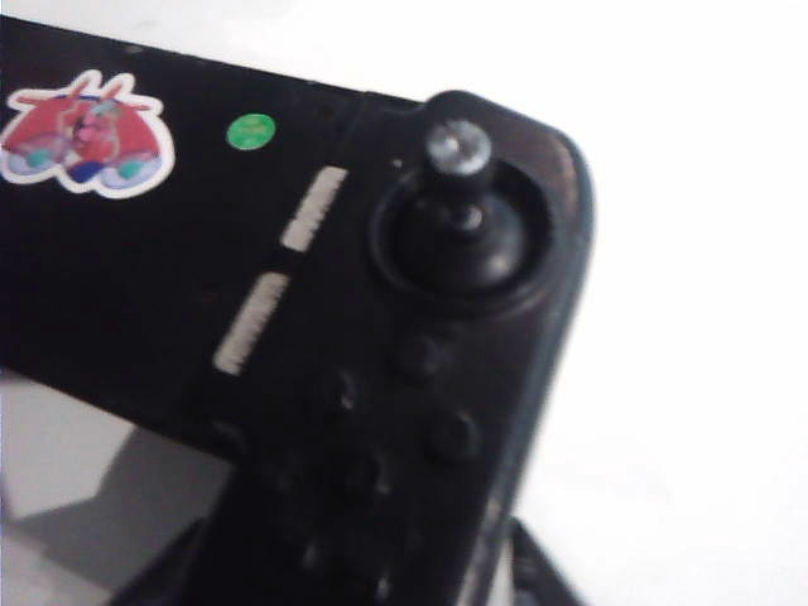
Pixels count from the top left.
Operator: Looking through the gripper camera, what's the vertical distance between the gripper's aim line and the green light at (250, 131)? Use a full sentence.
Robot: The end-effector-frame vertical offset from the gripper line to the green light at (250, 131) comes out to 0.051 m up.
Operator: How far am I from the red cartoon sticker, measured at the fingertips? Use a full sentence.
Robot: The Euclidean distance from the gripper fingertips to the red cartoon sticker is 0.096 m.
Operator: How far ahead of your fingertips is the green light at (250, 131), counting only the way the gripper faces? Use a full sentence.
Robot: Projected onto the approach axis, the distance from the fingertips to the green light at (250, 131) comes to 0.053 m.
Operator: Do you need to move left to be aligned with the green light at (250, 131)? (Y/N)
Robot: Y
